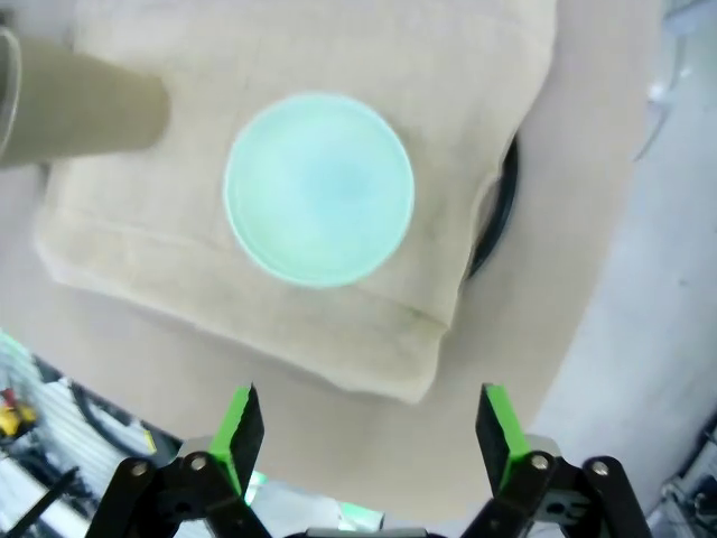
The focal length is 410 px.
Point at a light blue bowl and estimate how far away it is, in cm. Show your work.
Pixel: (319, 176)
Edge pixels: (319, 94), (319, 286)
Apparent size = 286 − 94 = 192 px
Actual size ≈ 11.3 cm
Distance = focal length × actual size / apparent size = 410 × 11.3 / 192 = 24.1 cm
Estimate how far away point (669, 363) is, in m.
1.148
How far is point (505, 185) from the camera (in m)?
0.234
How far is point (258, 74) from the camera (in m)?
0.265
